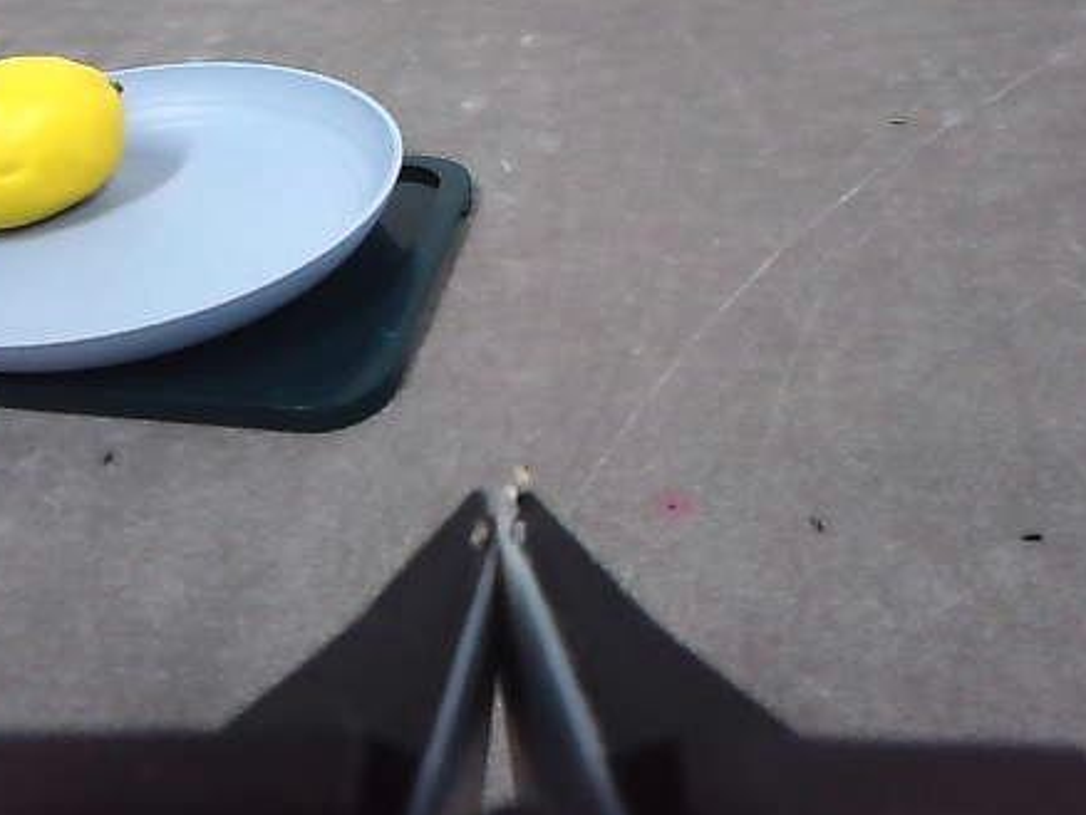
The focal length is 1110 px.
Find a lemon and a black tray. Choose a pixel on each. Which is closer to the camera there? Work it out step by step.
Lemon: at (21, 135), depth: about 38.3 cm
Black tray: at (323, 362), depth: about 34.6 cm
Comparison: 34.6 < 38.3
Closer: black tray
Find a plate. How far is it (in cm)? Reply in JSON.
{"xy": [259, 169], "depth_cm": 43.8}
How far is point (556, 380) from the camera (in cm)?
34.5
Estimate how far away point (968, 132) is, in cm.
47.2
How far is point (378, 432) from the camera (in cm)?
32.8
